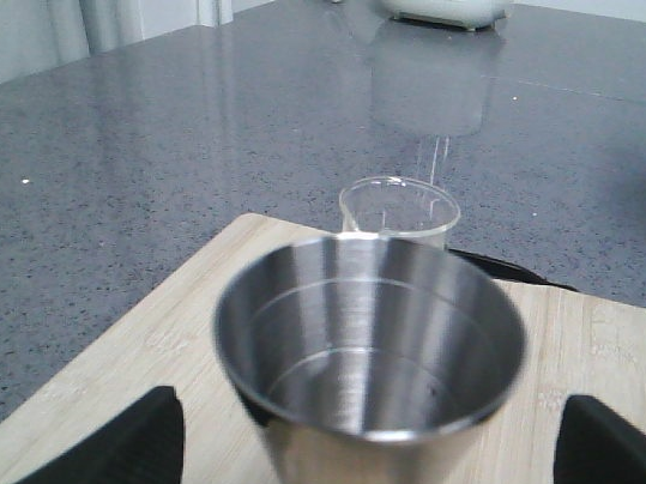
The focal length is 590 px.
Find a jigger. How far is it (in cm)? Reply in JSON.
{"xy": [370, 350], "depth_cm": 11.7}
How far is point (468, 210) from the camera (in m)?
0.417
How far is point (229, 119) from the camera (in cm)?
52.3
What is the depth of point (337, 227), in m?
0.379
